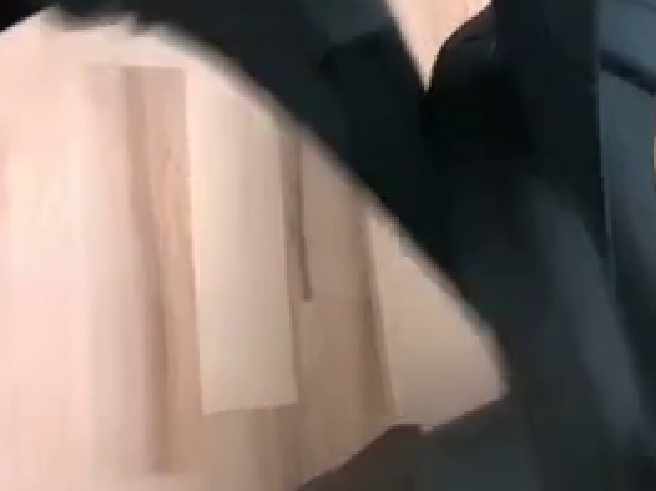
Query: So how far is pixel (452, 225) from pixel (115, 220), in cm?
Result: about 29.7cm
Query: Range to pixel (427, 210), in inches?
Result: about 4.9in
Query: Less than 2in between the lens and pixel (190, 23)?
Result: nope
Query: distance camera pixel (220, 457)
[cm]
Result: about 36.1cm
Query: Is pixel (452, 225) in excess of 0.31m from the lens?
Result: nope
